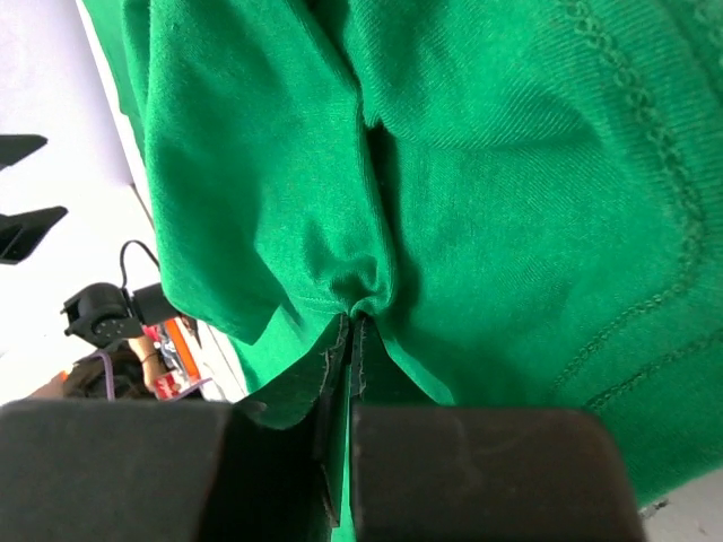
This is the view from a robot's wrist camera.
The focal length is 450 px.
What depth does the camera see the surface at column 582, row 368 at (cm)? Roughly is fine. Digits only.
8
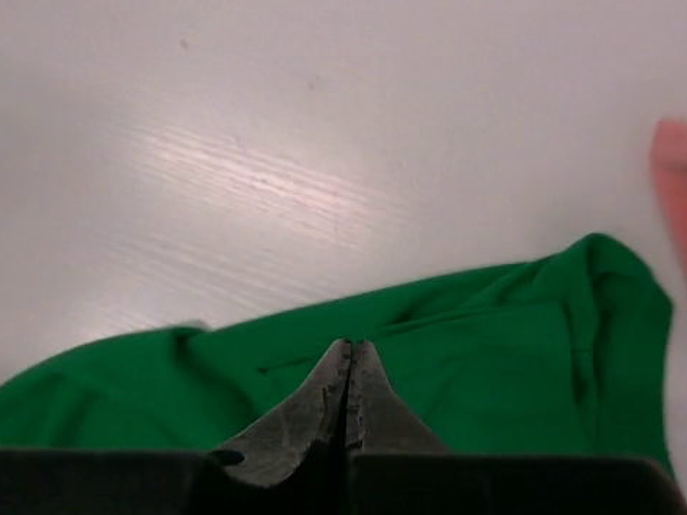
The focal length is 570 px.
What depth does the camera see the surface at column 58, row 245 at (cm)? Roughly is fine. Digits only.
34
